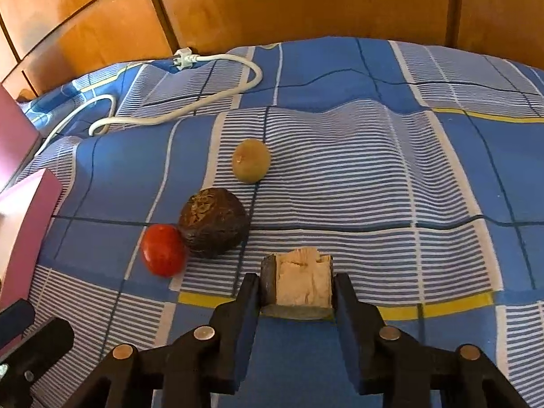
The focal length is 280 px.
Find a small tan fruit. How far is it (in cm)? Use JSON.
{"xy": [250, 158], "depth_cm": 16.8}
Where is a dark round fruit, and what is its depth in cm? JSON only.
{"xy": [213, 220], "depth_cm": 13.9}
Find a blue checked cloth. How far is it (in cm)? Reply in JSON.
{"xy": [476, 188], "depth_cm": 14.4}
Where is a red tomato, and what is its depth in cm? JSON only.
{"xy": [161, 245], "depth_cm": 13.5}
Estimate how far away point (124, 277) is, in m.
0.147
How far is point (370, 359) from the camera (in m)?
0.069
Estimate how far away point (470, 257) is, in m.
0.120
